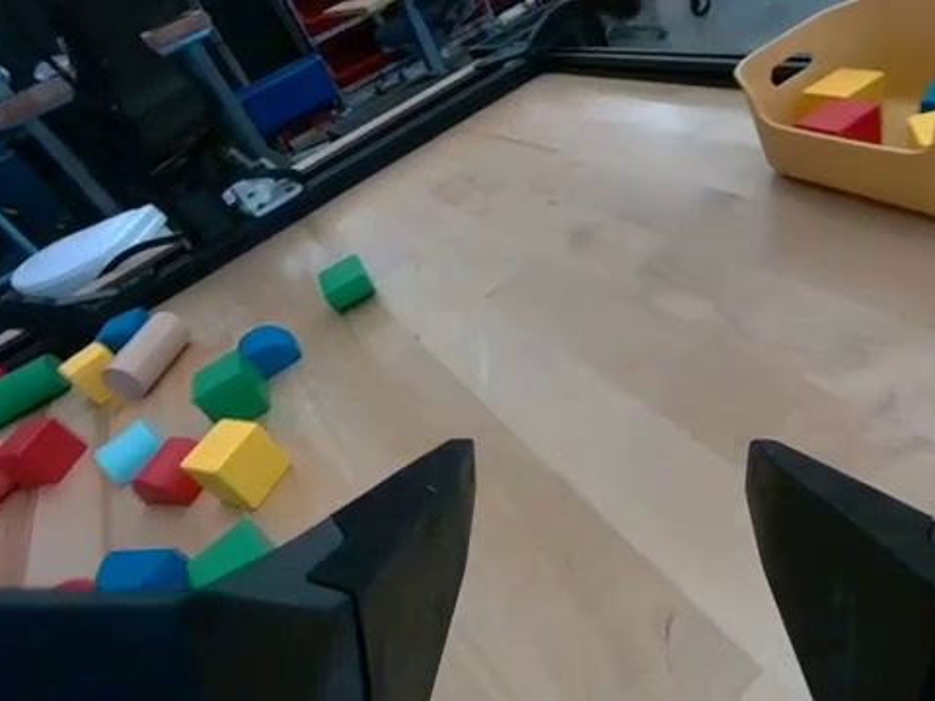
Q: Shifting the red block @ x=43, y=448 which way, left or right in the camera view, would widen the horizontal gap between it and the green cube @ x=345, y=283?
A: left
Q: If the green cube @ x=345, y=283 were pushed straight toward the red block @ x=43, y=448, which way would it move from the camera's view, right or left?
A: left
